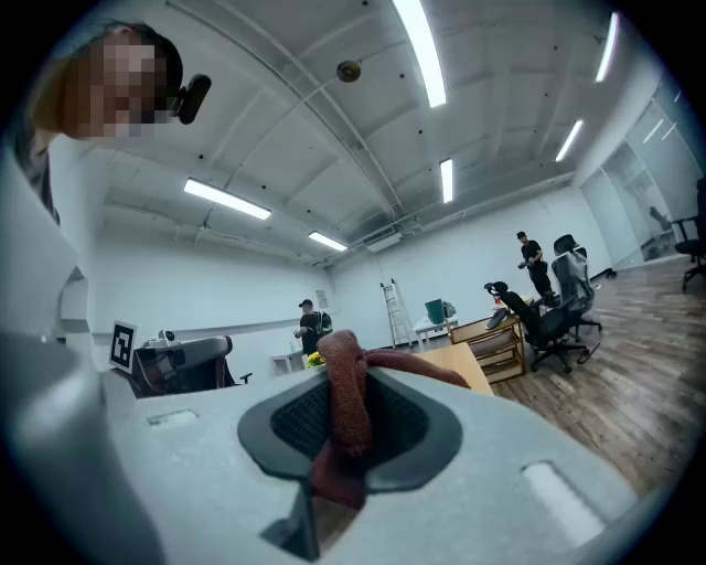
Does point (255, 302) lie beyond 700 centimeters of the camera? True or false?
False.
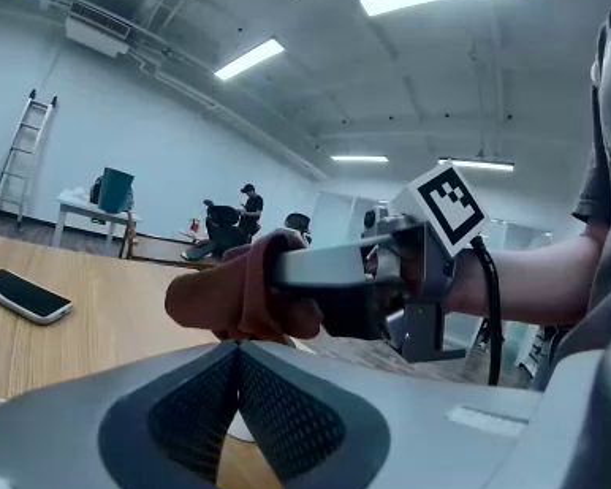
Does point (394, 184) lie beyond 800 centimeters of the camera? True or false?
False.
